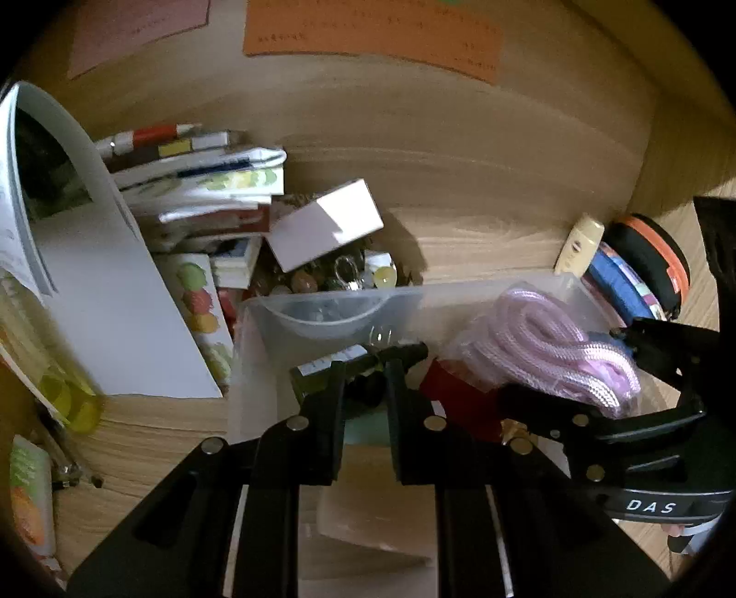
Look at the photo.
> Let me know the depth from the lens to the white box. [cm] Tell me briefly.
Roughly 17.2 cm from the viewpoint.
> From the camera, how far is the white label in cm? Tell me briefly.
16.0 cm or so.
